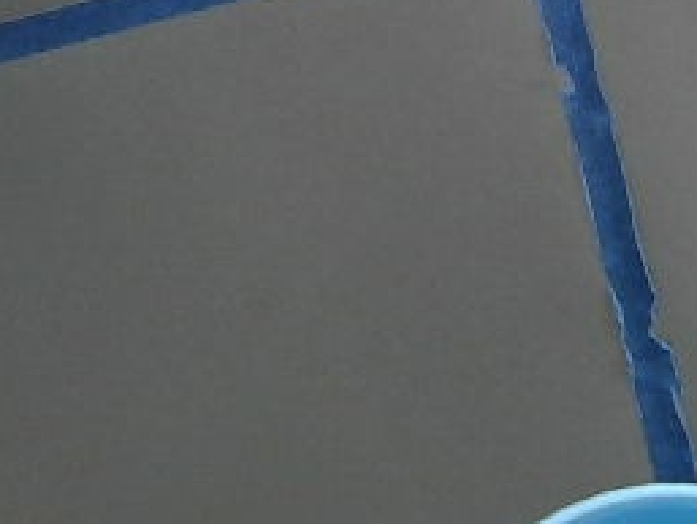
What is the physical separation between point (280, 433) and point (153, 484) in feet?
0.100

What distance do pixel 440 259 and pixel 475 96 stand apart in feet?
0.124

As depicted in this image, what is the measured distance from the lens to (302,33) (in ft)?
0.966

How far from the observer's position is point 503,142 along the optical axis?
28.0cm

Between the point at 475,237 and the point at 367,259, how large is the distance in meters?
0.025

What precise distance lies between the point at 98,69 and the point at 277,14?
0.148 feet

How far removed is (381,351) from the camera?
0.927ft

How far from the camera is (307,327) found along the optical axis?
28.7cm

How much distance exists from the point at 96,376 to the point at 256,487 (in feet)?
0.148

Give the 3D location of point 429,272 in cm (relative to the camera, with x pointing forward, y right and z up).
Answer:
(28.1, 1.8, -0.2)

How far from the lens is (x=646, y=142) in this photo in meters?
0.273

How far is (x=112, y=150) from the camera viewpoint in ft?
0.992

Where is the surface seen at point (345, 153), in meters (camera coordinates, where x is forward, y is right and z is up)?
(0.289, -0.001, 0.025)

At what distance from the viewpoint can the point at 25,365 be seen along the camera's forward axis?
30.2cm

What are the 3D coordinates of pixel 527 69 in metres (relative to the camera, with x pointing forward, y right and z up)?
(0.281, 0.040, 0.044)

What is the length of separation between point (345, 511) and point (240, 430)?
3.0 cm

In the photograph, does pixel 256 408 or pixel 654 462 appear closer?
pixel 654 462

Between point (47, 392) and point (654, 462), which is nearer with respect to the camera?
point (654, 462)

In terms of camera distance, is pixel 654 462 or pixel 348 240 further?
pixel 348 240

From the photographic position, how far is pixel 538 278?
0.904ft

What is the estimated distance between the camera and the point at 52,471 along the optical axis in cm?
29.8
